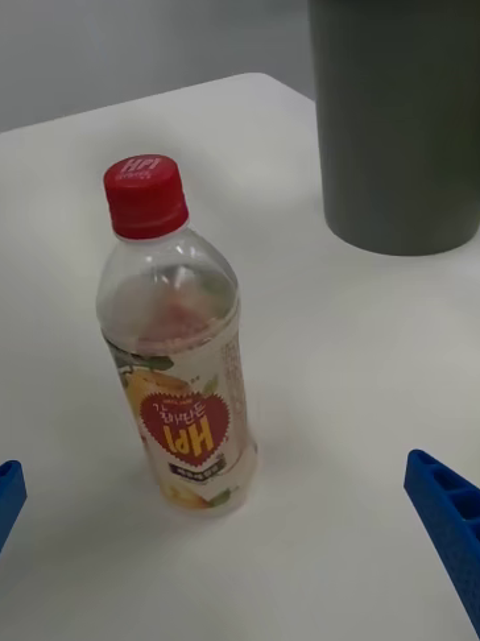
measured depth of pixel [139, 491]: 32.7 cm.
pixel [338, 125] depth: 44.8 cm.
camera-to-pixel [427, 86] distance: 38.0 cm.
